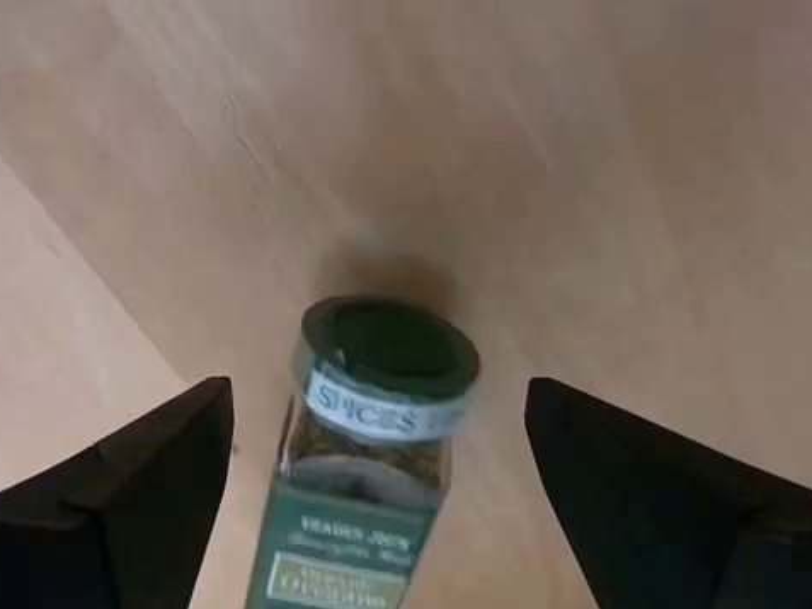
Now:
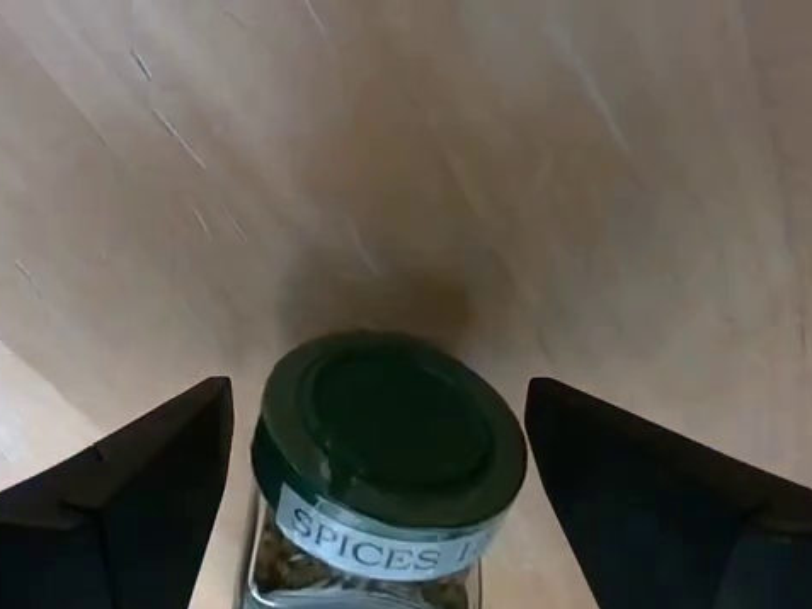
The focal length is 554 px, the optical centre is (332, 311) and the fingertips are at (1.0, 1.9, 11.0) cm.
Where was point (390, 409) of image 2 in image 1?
[385, 339]
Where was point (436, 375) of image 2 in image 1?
[420, 323]
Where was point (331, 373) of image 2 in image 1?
[346, 314]
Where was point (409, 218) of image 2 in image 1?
[406, 217]
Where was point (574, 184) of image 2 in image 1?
[517, 195]
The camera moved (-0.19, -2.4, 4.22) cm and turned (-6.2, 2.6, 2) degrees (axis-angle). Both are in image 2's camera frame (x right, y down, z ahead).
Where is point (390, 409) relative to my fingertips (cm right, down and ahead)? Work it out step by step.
Same point in image 1: (385, 339)
Lens distortion: small
Corrected for the turn = (385, 339) rotated by (6.2, -2.6, -2) degrees = (360, 278)
Parallax in y = 278 - 409 = -131 px
Pixels from centre = 278 - 311 = -33 px
Depth = (focal length * move down - pixels from centre * move ahead) / parallax = (554 * (-2.4) - (-33) * 4.22) / (-131) = (-1329.6 - (-139.26)) / (-131) = -1190.34 / (-131) = 9.1 cm
Right of the camera = (x - centre x) * depth / focal length = (390 - 332) * 9.1 / 554 = 1.0 cm
Down from the camera = (y - centre y) * depth / focal length = (409 - 311) * 9.1 / 554 = 1.6 cm
Offset = (right, down, depth) - fingertips = (1.0, 1.6, 9.1) - (1.0, 1.9, 11.0) = (0.0, -0.3, -1.9) cm
Between the fingers? yes
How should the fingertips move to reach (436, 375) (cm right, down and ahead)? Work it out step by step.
Same point in image 1: (420, 323)
Lens distortion: small
Corrected for the turn = (420, 323) rotated by (6.2, -2.6, -2) degrees = (394, 260)
Parallax in y = 260 - 375 = -115 px
Pixels from centre = 260 - 311 = -51 px
Depth = (focal length * move down - pixels from centre * move ahead) / parallax = (554 * (-2.4) - (-51) * 4.22) / (-115) = (-1329.6 - (-215.22)) / (-115) = -1114.38 / (-115) = 9.7 cm
Right of the camera = (x - centre x) * depth / focal length = (436 - 332) * 9.7 / 554 = 1.8 cm
Down from the camera = (y - centre y) * depth / focal length = (375 - 311) * 9.7 / 554 = 1.1 cm
Offset = (right, down, depth) - fingertips = (1.8, 1.1, 9.7) - (1.0, 1.9, 11.0) = (0.8, -0.8, -1.3) cm
Between the fingers? maybe
